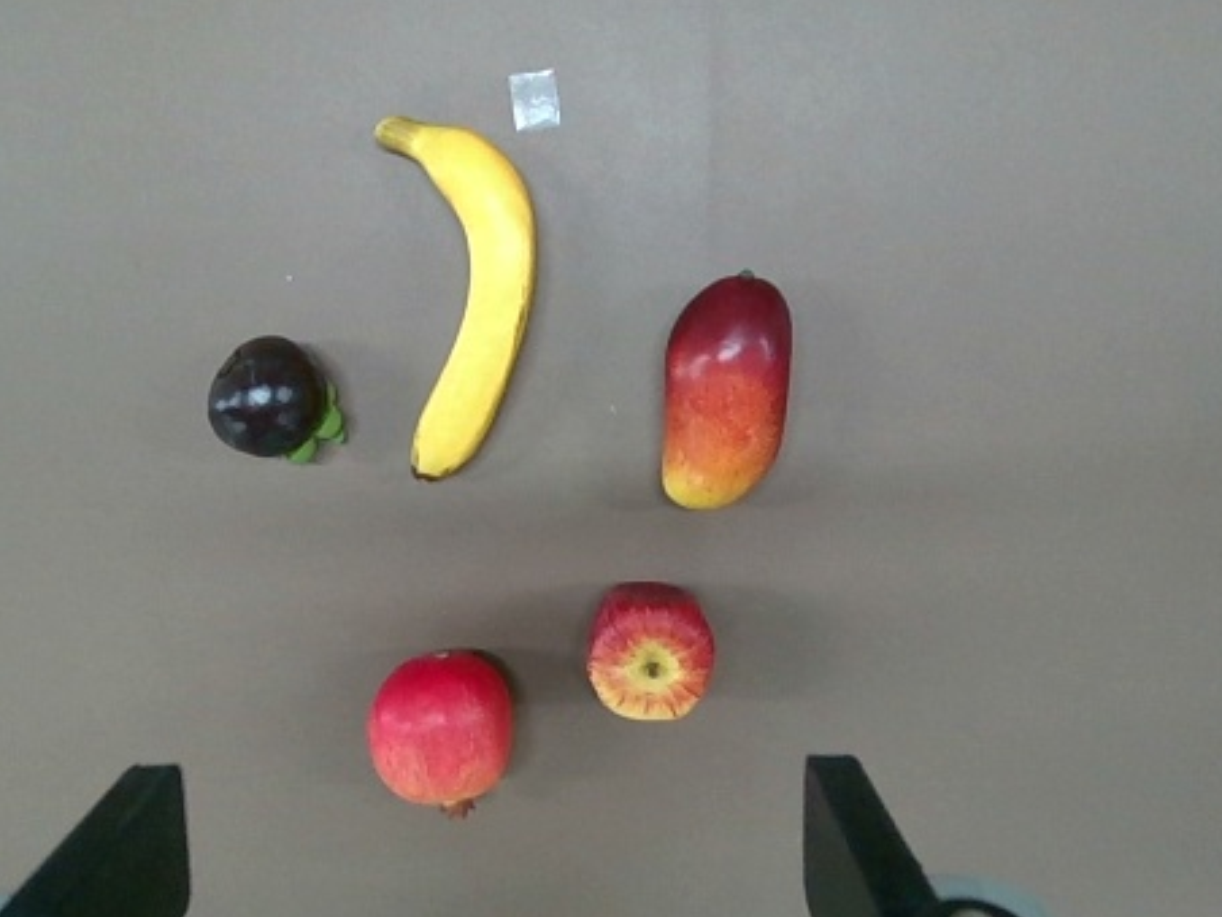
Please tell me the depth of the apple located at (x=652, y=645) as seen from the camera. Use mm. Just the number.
523

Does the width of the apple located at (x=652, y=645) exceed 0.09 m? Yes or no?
no

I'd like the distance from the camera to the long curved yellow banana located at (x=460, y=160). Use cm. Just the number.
53.2

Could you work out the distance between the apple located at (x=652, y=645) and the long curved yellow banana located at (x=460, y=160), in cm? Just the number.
26.2

